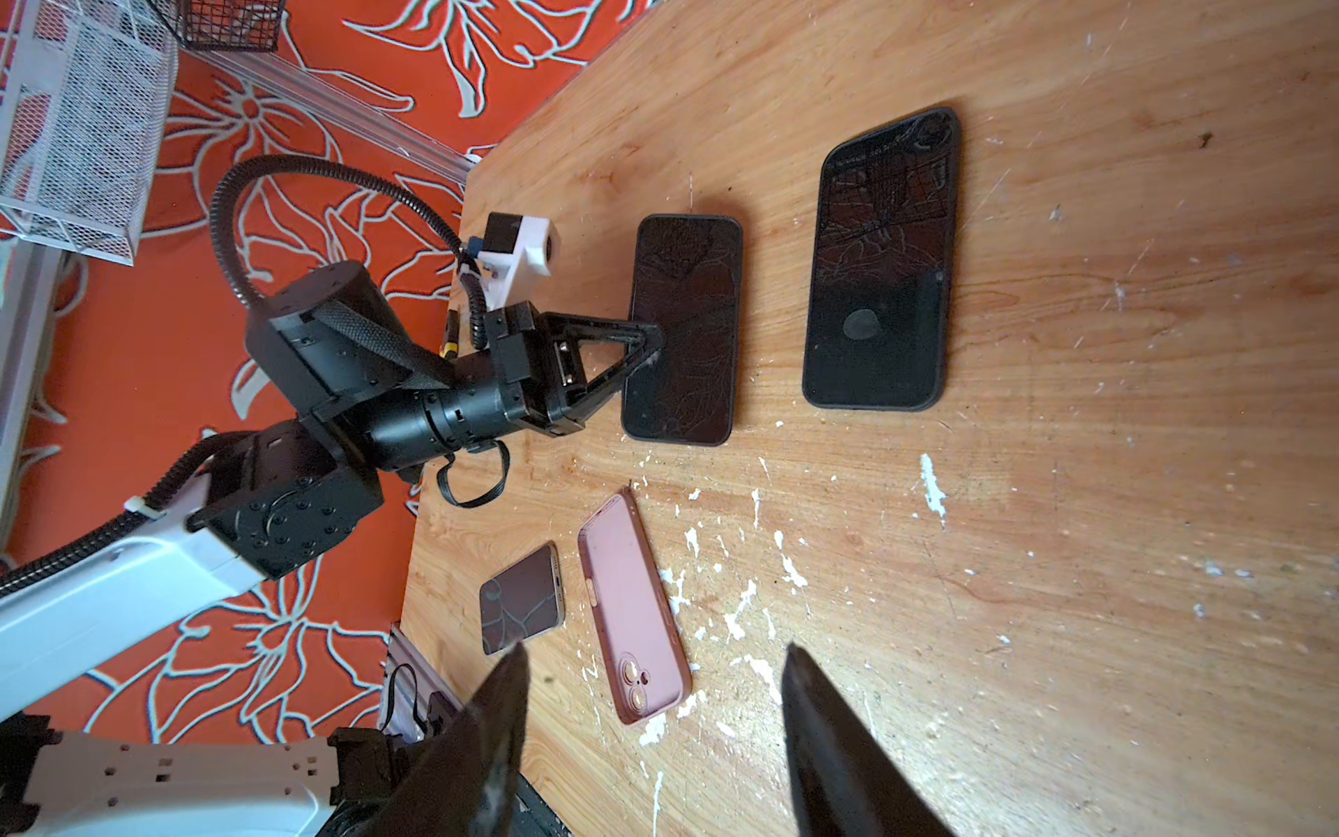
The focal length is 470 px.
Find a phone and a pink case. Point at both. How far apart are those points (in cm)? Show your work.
Phone: at (876, 341), depth ≈ 25.2 cm
Pink case: at (634, 623), depth ≈ 36.2 cm
Offset across the image ≈ 23.2 cm
Depth offset = 36.2 - 25.2 = 11.0 cm
Straight-line distance = √(offset across the image² + depth offset²) = √(23.2² + 11.0²) = 25.7 cm
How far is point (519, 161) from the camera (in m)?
0.66
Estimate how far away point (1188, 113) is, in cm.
18.6
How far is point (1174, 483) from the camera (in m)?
0.17
